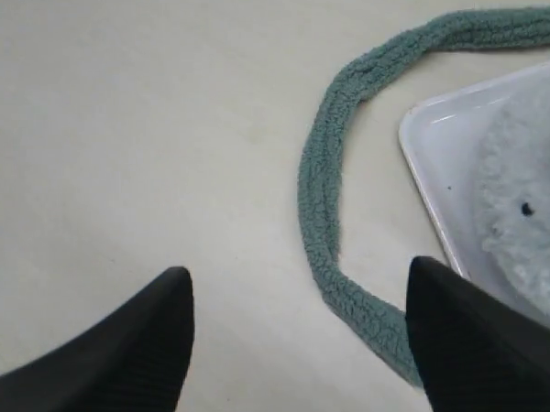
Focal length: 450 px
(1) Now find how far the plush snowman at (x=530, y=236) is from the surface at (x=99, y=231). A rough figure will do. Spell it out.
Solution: thirty-one centimetres
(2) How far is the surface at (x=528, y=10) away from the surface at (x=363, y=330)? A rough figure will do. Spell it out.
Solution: twenty-eight centimetres
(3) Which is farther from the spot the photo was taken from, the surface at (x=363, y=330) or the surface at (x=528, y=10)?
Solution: the surface at (x=528, y=10)
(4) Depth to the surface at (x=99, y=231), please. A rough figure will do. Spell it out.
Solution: thirty-seven centimetres
